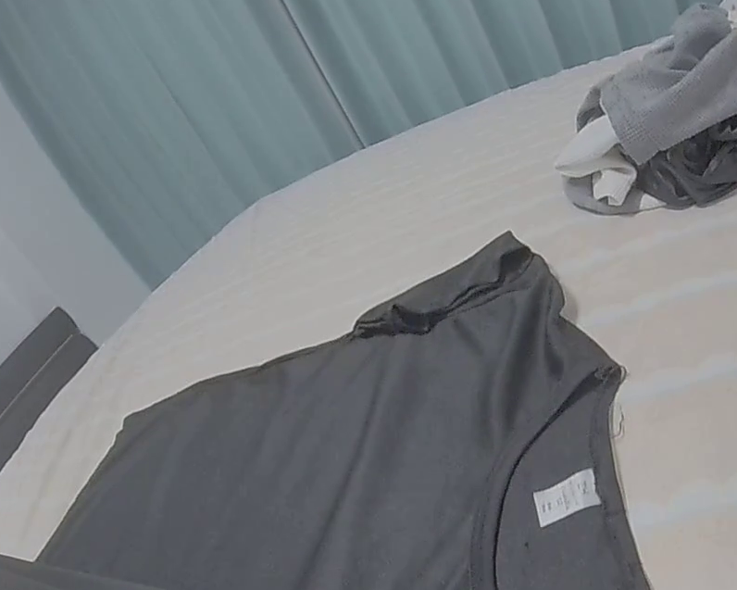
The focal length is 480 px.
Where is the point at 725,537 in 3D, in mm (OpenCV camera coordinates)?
(138, 94, 139)

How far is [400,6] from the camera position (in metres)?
1.535

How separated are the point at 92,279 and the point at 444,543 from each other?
276.6cm

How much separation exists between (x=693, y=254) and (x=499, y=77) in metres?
1.463

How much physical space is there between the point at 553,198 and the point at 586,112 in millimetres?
103

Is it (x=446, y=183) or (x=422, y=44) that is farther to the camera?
(x=422, y=44)

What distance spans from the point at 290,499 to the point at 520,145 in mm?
625

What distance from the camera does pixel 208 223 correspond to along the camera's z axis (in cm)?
235.6

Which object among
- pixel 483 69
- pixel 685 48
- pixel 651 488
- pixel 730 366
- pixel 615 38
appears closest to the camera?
pixel 651 488

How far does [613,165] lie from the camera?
15.12 inches

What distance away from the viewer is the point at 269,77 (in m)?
1.827

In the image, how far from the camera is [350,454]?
31.8 centimetres

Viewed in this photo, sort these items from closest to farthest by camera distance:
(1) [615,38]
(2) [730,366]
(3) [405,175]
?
(2) [730,366], (3) [405,175], (1) [615,38]

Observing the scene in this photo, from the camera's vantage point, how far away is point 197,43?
184.1 cm

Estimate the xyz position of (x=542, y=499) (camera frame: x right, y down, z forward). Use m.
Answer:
(0.081, 0.098, 0.206)

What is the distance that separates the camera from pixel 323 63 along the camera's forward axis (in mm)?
1732

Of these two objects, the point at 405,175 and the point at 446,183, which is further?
the point at 405,175

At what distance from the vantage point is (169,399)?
23.48 inches

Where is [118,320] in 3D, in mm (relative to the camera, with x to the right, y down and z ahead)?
(-1372, 99, 2602)

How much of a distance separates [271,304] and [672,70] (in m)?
0.556

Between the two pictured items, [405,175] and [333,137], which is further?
[333,137]

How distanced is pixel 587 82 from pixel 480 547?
3.280ft

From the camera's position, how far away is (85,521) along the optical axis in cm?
44.6
